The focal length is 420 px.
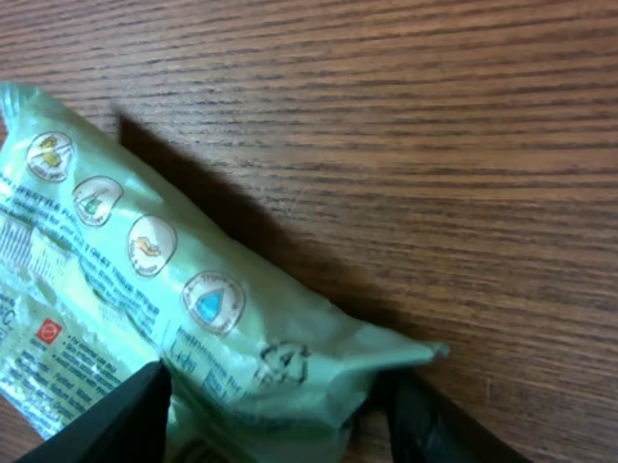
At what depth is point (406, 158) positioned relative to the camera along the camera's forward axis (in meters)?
0.095

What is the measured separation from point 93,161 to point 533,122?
0.317 ft

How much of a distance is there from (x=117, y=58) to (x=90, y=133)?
0.033 m

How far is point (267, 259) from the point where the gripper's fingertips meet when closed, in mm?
31

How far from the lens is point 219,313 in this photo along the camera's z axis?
0.276 feet

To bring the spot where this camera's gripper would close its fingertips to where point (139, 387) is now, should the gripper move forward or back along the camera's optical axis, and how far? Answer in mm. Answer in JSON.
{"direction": "back", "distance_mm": 19}

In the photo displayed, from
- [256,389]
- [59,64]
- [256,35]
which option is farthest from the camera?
[59,64]

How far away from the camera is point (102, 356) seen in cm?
9.9

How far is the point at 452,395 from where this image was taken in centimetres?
9.5

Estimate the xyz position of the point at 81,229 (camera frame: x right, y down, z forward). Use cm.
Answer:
(-5.2, 0.0, 9.2)

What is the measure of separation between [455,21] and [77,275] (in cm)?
10.4

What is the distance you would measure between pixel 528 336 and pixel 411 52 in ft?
0.216

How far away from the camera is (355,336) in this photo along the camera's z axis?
0.088m

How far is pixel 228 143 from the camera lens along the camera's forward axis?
10.9 cm

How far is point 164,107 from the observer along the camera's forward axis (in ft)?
0.378

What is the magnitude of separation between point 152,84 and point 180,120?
0.58 inches

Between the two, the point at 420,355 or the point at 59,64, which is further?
the point at 59,64

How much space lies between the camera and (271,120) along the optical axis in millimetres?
105

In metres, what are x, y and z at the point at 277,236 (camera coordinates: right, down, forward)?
(-0.008, 0.001, 0.106)

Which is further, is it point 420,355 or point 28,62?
point 28,62

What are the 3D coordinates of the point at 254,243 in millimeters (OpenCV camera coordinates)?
(-14, 3, 108)

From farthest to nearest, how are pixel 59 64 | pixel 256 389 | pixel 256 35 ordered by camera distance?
pixel 59 64
pixel 256 35
pixel 256 389

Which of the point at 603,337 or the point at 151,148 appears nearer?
the point at 603,337

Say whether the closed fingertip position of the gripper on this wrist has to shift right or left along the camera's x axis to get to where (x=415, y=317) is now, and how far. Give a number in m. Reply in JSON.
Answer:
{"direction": "right", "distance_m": 0.031}

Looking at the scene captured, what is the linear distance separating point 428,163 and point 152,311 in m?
0.068

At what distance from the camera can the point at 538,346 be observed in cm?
8.9

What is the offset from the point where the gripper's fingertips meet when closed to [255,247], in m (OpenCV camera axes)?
(-0.007, -0.030, 0.014)
